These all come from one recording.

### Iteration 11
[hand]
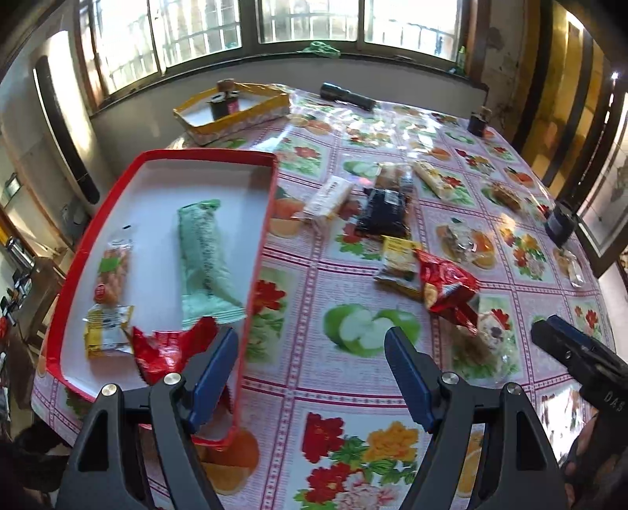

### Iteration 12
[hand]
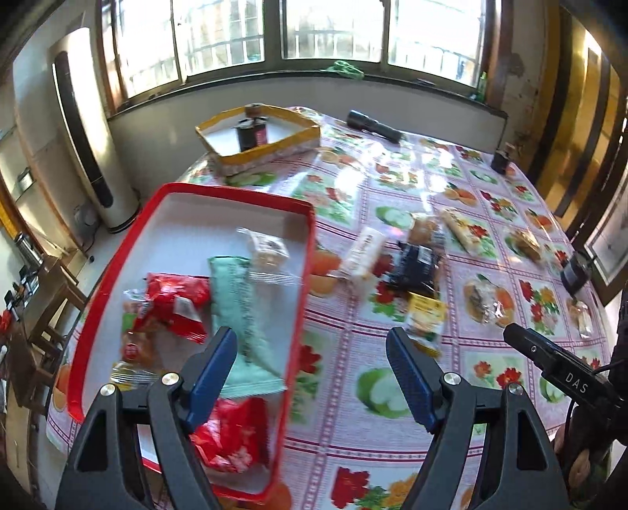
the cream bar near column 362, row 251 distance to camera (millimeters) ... 272
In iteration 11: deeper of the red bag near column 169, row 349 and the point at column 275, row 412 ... point at column 275, row 412
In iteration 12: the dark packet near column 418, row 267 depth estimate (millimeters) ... 256
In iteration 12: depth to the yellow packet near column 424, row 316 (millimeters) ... 224
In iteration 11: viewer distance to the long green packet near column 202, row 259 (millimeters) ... 185
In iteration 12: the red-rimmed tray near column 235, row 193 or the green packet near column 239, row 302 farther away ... red-rimmed tray
